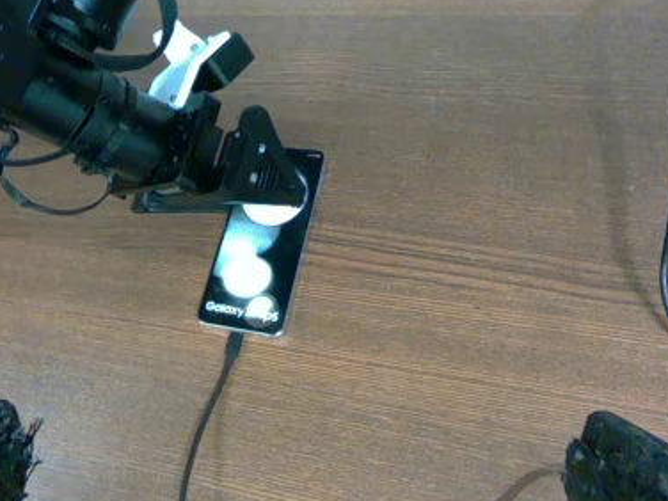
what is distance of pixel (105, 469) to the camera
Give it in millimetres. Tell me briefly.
Looking through the camera, pixel (105, 469) is about 414mm away.
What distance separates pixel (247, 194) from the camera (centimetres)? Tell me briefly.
The z-distance from the camera to pixel (247, 194) is 36cm.
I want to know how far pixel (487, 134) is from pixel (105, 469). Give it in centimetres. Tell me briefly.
The 3D distance between pixel (487, 134) and pixel (105, 469) comes to 40cm.
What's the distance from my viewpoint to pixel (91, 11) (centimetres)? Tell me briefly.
The distance between the lens and pixel (91, 11) is 30cm.
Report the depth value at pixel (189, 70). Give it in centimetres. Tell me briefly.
Relative to the camera, pixel (189, 70) sits at a depth of 38cm.
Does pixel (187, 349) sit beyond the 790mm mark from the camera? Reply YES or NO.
NO
